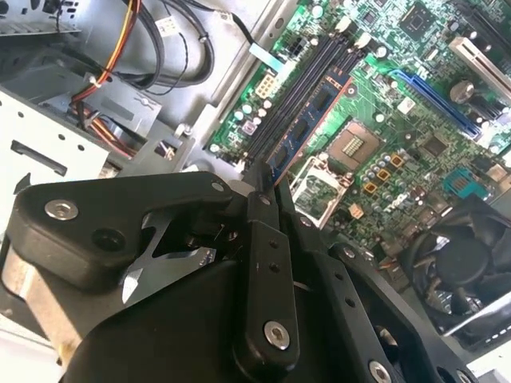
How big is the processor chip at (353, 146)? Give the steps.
True span ≈ 4.1 cm
Opposite edges: (341, 163), (367, 129)
Span in the image = sqrt((367 - 341)^2 + (163 - 129)^2) = 43 px
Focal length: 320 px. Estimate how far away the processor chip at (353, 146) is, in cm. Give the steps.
Distance = focal length * true span / span in the image = 320 * 4.1 / 43 = 30.5 cm
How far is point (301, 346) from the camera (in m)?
0.070
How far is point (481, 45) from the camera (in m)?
0.258
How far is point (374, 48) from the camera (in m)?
0.264
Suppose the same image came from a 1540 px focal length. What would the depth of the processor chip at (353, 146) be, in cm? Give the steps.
Distance = focal length * true span / span in the image = 1540 * 4.1 / 43 = 146.8 cm
